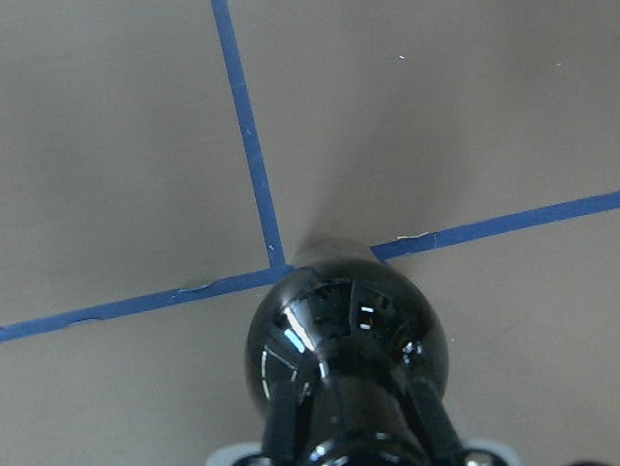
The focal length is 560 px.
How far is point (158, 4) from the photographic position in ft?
1.16

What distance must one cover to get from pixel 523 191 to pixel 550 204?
1.8 centimetres

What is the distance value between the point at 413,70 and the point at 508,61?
0.06 m

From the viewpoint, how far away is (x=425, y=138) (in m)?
0.34

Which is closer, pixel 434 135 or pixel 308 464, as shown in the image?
pixel 308 464

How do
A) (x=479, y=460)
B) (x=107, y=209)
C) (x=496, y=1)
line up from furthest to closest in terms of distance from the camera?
1. (x=107, y=209)
2. (x=496, y=1)
3. (x=479, y=460)

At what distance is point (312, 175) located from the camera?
351 millimetres

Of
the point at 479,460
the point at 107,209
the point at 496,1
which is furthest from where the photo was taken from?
the point at 107,209

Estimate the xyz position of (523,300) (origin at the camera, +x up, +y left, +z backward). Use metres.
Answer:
(-0.041, -0.130, -0.343)

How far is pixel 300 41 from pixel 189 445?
26.8 cm

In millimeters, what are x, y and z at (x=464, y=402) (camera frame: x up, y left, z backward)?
(-104, -95, -351)

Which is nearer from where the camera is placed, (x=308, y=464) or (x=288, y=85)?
(x=308, y=464)

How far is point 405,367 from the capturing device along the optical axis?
0.18m

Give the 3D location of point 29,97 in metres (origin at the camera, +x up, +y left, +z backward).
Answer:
(0.089, 0.185, -0.366)

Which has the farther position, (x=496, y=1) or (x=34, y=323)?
(x=34, y=323)

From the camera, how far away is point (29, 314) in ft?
1.23

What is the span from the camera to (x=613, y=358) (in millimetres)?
340

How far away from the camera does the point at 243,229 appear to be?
0.36 m

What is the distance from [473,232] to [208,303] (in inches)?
6.82

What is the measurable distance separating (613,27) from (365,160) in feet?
0.55

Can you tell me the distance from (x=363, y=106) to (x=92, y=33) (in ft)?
0.60

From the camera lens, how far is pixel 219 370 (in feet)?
1.20

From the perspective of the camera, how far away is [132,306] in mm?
368
